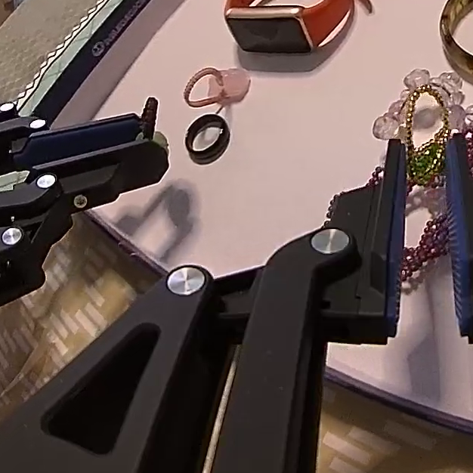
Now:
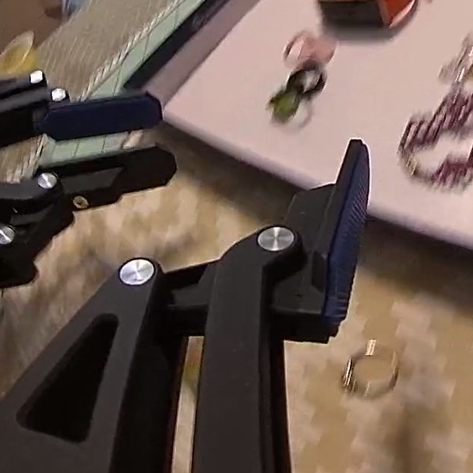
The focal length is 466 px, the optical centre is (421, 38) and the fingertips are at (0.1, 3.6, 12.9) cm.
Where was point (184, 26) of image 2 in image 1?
[87, 50]
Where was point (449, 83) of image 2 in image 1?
[388, 137]
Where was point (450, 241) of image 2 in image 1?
[378, 394]
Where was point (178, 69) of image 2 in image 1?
[82, 108]
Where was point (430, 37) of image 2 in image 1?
[368, 64]
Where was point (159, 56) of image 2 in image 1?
[61, 90]
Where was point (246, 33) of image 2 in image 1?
[156, 57]
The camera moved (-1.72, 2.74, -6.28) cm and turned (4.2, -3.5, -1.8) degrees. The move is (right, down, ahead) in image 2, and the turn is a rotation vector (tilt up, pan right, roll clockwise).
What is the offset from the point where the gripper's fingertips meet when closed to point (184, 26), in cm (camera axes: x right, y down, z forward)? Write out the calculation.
Same point in image 1: (87, 50)
Lens distortion: too large to triangulate
Estimated depth ≈ 28.2 cm
Right of the camera ≈ -15.8 cm
Down from the camera ≈ -0.9 cm
From the fingertips = (right, down, depth) - fingertips = (-15.8, -0.9, 28.2) - (0.1, 3.6, 12.9) = (-15.9, -4.5, 15.3) cm
Would closing now pinch that exact spot? no
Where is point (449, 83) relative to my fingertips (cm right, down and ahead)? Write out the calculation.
Same point in image 1: (388, 137)
Lens distortion: small
Without the rotation = (388, 137) rotated by (-4.2, 3.5, 1.8) degrees = (413, 172)
Disparity in y = 172 - 83 = 89 px
Pixels from centre = 172 - 38 = 134 px
Depth = (focal length × move down - pixels from centre × move ahead) / disparity = (466 × 2.74 - 134 × (-6.28)) / 89 = (1276.84 - (-841.52)) / 89 = 2118.36 / 89 = 23.8 cm
Right of the camera = (x - centre x) × depth / focal length = (449 - 421) × 23.8 / 466 = 1.4 cm
Down from the camera = (y - centre y) × depth / focal length = (83 - 38) × 23.8 / 466 = 2.3 cm
From the fingertips = (right, down, depth) - fingertips = (1.4, 2.3, 23.8) - (0.1, 3.6, 12.9) = (1.3, -1.3, 10.9) cm
Would closing now pinch that exact spot? no
